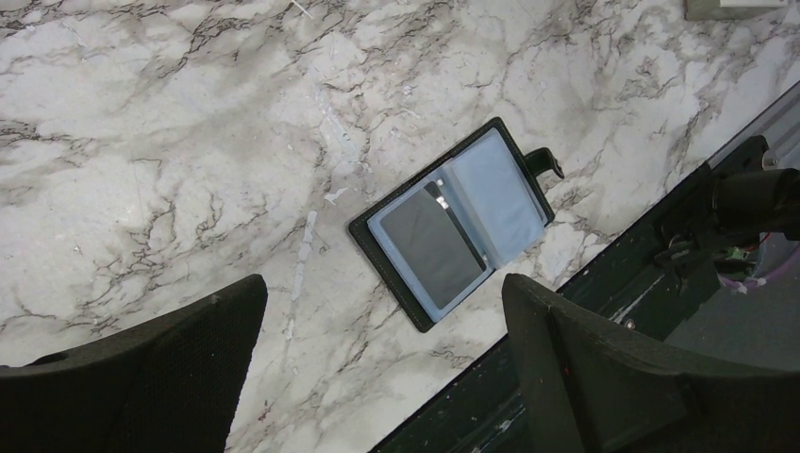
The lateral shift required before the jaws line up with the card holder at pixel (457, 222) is 5 cm to the right.
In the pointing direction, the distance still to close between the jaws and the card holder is 13 cm.
